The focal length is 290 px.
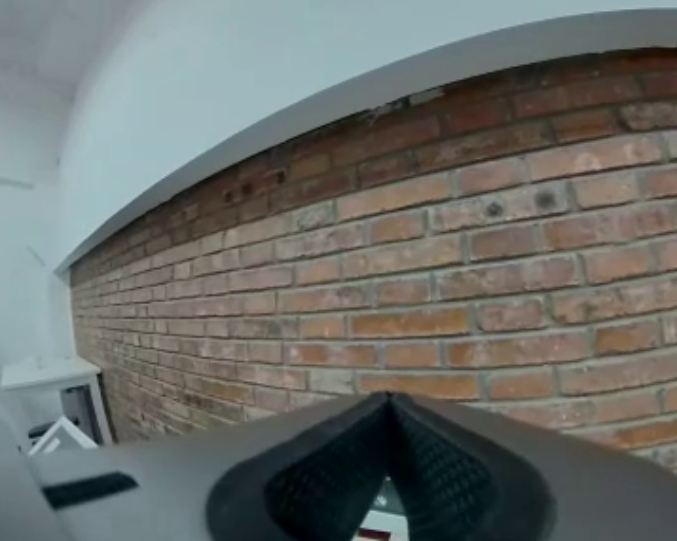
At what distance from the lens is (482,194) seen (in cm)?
43.6

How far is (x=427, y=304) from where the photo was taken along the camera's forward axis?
49.0 cm

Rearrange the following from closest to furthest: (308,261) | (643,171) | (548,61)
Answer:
(643,171) → (548,61) → (308,261)

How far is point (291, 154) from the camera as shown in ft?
2.18

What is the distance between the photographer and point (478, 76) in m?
0.43

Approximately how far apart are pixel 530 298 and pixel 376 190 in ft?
1.13

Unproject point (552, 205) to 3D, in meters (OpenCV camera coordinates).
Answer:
(0.340, -0.102, 0.373)

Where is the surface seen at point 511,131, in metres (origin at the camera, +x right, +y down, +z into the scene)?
(0.291, -0.240, 0.404)

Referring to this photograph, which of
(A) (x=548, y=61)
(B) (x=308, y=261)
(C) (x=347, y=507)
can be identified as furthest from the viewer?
(B) (x=308, y=261)

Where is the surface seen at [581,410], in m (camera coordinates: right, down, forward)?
(0.386, 0.241, 0.345)

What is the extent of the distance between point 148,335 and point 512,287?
49.93 inches

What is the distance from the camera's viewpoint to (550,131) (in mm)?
367

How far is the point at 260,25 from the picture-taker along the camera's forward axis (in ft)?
1.79

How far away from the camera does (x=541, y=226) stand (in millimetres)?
385

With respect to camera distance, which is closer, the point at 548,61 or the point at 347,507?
the point at 347,507

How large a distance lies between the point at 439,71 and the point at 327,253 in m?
0.41

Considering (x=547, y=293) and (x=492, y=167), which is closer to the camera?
(x=547, y=293)

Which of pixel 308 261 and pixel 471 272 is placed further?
pixel 308 261

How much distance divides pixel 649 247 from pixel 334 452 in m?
0.53

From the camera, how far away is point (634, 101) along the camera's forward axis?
28.0 cm

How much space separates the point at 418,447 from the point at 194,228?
3.142 ft

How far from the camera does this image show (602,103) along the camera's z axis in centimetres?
31.3

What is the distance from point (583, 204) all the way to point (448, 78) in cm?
31.0
